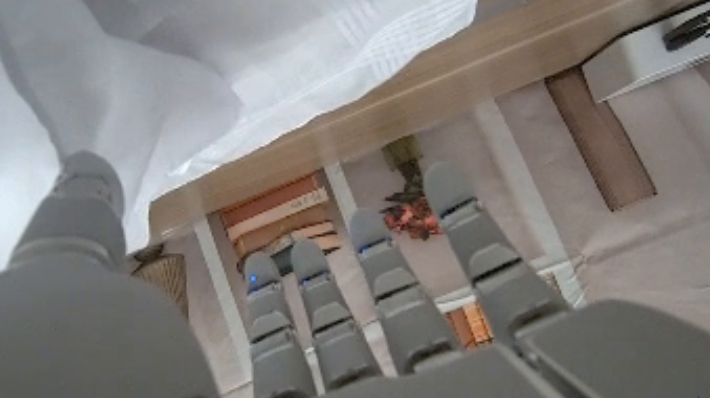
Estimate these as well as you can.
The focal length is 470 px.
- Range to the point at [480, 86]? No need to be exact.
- 0.50 metres
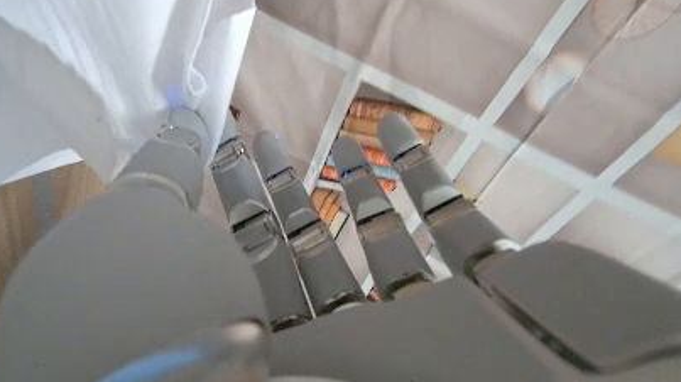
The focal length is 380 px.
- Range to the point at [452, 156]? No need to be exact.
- 0.50 metres
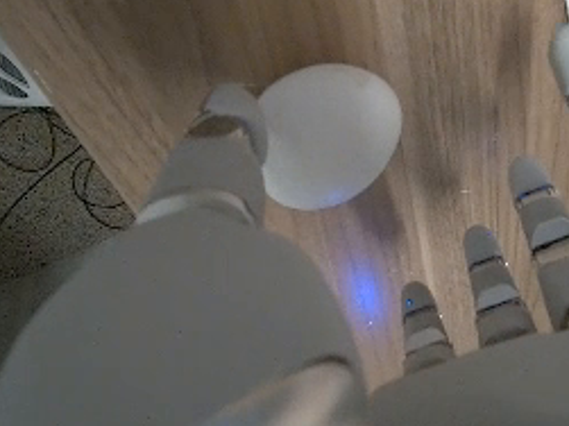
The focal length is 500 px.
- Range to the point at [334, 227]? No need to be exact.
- 0.24 metres
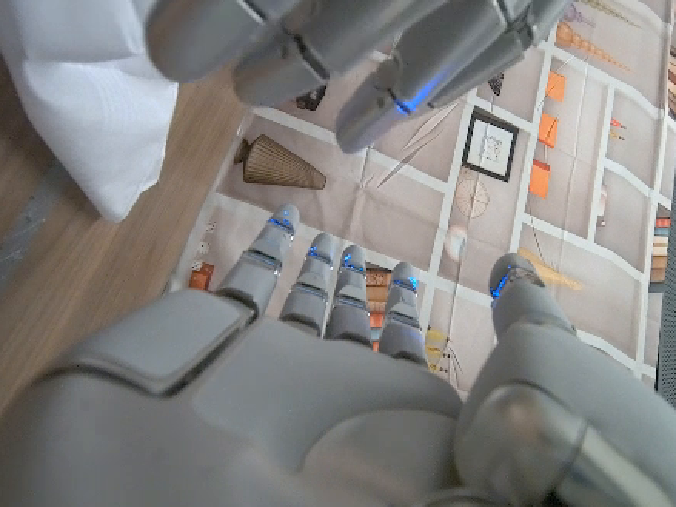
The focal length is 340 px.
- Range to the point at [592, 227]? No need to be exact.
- 0.61 metres
